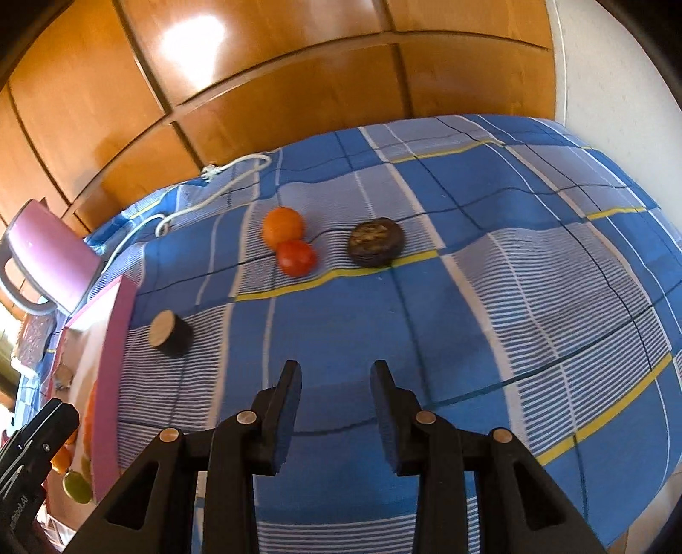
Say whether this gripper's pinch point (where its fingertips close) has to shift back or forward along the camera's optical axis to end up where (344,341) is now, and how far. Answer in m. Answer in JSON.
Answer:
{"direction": "forward", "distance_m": 0.029}

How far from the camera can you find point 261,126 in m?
0.366

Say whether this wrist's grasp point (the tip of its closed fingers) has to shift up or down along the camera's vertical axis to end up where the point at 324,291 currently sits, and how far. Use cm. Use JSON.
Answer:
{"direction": "up", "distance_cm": 4.0}

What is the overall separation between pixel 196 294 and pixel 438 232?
22.3 centimetres

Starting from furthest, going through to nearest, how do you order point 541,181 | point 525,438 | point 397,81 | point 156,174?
1. point 156,174
2. point 397,81
3. point 541,181
4. point 525,438

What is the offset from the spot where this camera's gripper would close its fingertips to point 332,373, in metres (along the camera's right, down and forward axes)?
(-0.003, 0.008, 0.018)

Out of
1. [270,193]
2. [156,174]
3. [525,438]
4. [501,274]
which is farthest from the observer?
[156,174]

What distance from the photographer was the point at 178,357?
0.610 ft

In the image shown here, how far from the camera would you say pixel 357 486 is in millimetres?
102

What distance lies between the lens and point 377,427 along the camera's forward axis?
119mm

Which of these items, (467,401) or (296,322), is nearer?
(467,401)

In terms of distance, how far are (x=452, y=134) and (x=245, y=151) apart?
0.344 metres

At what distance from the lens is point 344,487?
0.103m

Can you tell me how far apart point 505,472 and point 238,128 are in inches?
19.97

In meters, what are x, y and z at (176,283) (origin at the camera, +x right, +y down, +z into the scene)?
(-0.174, -0.015, 0.248)

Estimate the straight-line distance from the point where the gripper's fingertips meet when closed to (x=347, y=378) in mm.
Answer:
17

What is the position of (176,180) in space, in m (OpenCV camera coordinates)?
(-0.312, -0.229, 0.407)

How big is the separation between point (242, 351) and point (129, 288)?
8.10 inches

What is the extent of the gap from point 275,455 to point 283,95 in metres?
0.463

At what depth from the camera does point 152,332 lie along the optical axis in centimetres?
17.8

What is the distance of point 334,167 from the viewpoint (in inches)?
11.67

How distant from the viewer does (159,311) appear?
23.0cm

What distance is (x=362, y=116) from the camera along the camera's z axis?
373 mm

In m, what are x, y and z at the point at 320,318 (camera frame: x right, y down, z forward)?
(-0.010, 0.014, 0.173)

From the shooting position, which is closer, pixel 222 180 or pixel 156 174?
pixel 222 180

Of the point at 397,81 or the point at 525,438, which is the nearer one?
the point at 525,438

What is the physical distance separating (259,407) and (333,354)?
0.075m
